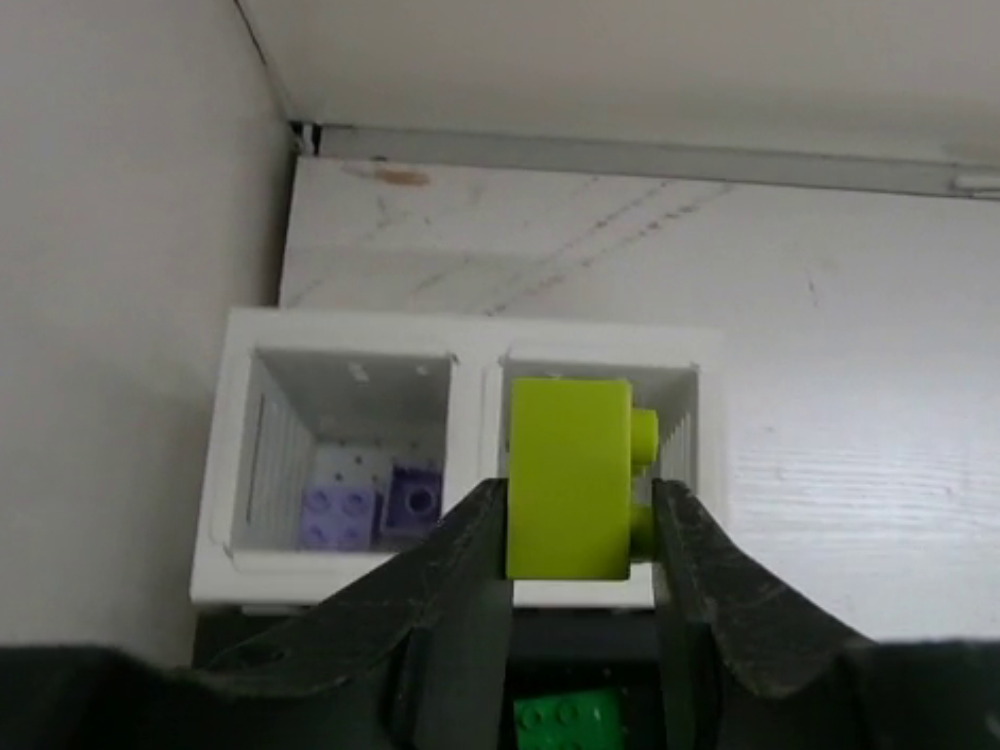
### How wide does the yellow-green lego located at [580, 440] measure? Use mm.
19

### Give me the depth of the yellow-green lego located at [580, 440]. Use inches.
5.1

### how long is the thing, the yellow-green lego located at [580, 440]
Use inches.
1.2

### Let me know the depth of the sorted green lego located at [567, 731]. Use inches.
14.2

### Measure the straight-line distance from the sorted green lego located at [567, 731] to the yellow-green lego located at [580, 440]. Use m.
0.269

